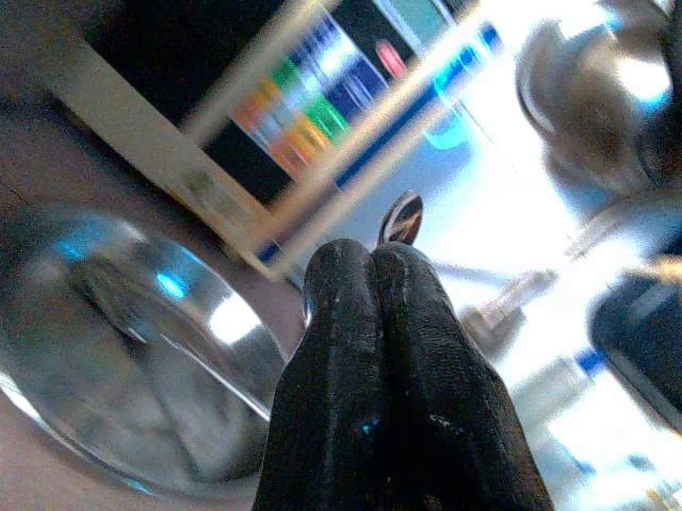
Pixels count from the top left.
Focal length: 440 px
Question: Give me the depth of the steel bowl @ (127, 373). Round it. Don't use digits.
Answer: twenty-one centimetres

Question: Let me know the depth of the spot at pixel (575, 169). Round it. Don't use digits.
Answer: fifty centimetres

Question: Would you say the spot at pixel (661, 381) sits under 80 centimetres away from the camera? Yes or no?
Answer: yes

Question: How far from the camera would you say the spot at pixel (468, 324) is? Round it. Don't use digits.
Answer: fifty-five centimetres

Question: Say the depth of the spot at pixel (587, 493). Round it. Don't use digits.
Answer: sixty-one centimetres

